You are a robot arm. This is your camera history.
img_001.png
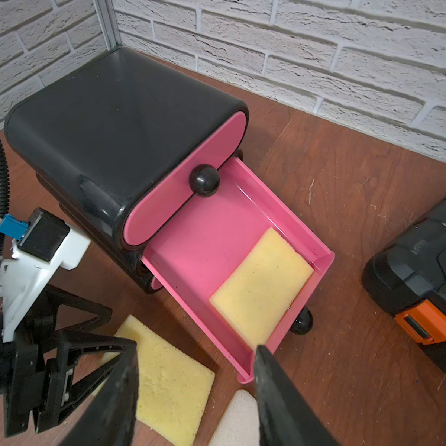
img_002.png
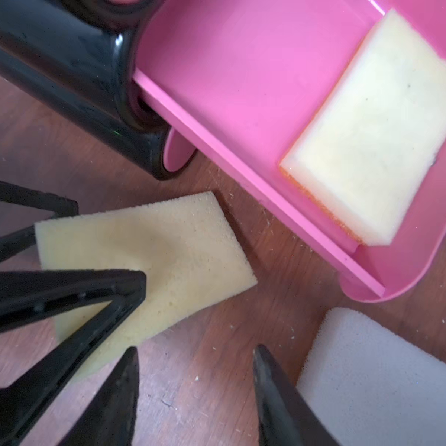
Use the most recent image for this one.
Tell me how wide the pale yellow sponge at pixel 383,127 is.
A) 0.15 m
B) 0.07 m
B) 0.07 m
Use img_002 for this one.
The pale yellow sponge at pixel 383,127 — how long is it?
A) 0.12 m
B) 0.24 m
A) 0.12 m
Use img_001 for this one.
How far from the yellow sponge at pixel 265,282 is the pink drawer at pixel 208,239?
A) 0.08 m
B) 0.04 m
A) 0.08 m
